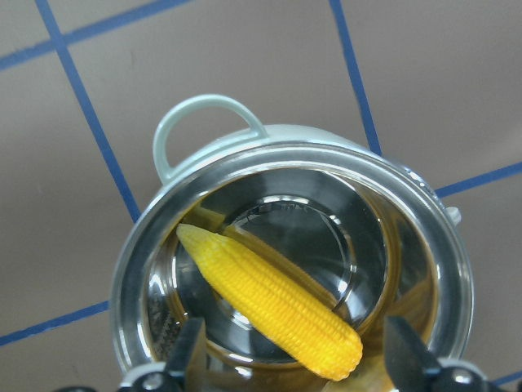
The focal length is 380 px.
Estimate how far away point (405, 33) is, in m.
0.335
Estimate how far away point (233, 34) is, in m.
0.328
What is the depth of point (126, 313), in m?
0.243
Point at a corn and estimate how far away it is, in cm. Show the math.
Position in the image: (278, 306)
Edge pixels: (248, 319), (284, 274)
Span in the image = √((284 − 248)² + (319 − 274)²) = 58 px
Physical span ≈ 4.4 cm
Distance from the camera = focal length × physical span / span in the image = 380 × 4.4 / 58 = 28.8 cm
